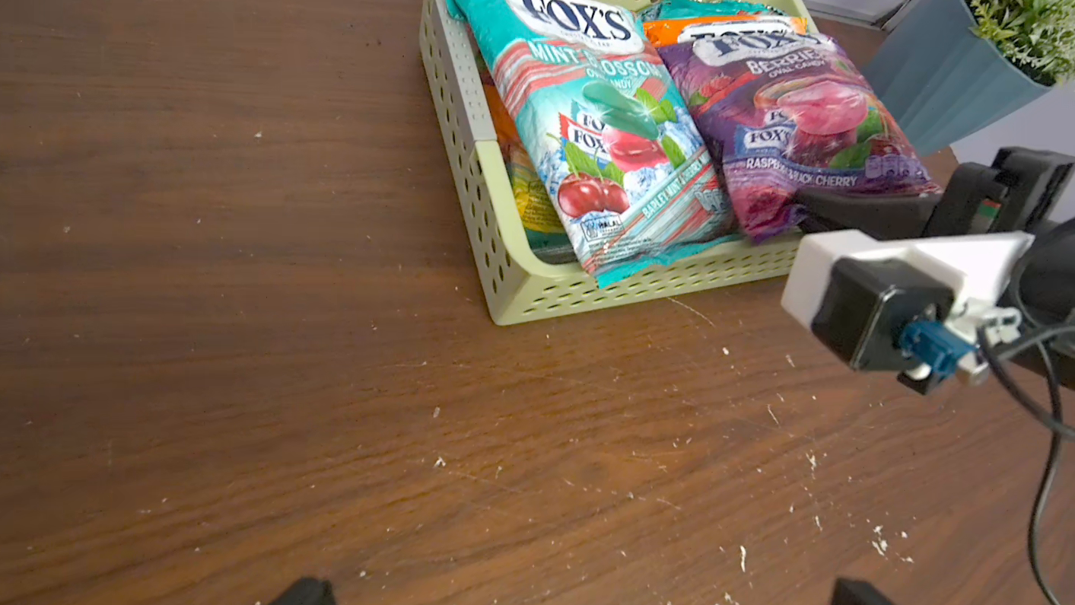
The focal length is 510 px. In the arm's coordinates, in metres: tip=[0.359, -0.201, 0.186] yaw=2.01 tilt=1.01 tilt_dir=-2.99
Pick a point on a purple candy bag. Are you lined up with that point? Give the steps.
Purple candy bag: pixel (792, 119)
Spot straight below the gripper: (420, 577)
Offset right in the image ≈ 0.161 m
Offset up in the image ≈ 0.218 m
Image right, in the arm's axes = (cos(yaw), sin(yaw)) = (cos(2.01), sin(2.01)) = (-0.425, 0.905)
Image up, in the arm's axes = (-sin(yaw), cos(yaw)) = (-0.905, -0.425)
Move = offset right × image right + offset up × image up = 0.161 × (-0.425, 0.905) + 0.218 × (-0.905, -0.425) = (-0.266, 0.053) m
New position = tip + move = (0.359, -0.201) + (-0.266, 0.053) = (0.093, -0.148) m
Distance to move = √((-0.266)² + 0.053²) = 0.271 m
Lined up (within 0.02 m)? 0.271 ≥ 0.02, so no
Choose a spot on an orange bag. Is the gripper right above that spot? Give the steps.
Orange bag: pixel (661, 30)
Spot straight below the gripper: (420, 577)
Offset right in the image ≈ 0.098 m
Offset up in the image ≈ 0.290 m
Image right, in the arm's axes = (cos(yaw), sin(yaw)) = (cos(2.01), sin(2.01)) = (-0.425, 0.905)
Image up, in the arm's axes = (-sin(yaw), cos(yaw)) = (-0.905, -0.425)
Move = offset right × image right + offset up × image up = 0.098 × (-0.425, 0.905) + 0.290 × (-0.905, -0.425) = (-0.304, -0.035) m
New position = tip + move = (0.359, -0.201) + (-0.304, -0.035) = (0.055, -0.236) m
Distance to move = √((-0.304)² + (-0.035)²) = 0.306 m
Lined up (within 0.02 m)? 0.306 ≥ 0.02, so no
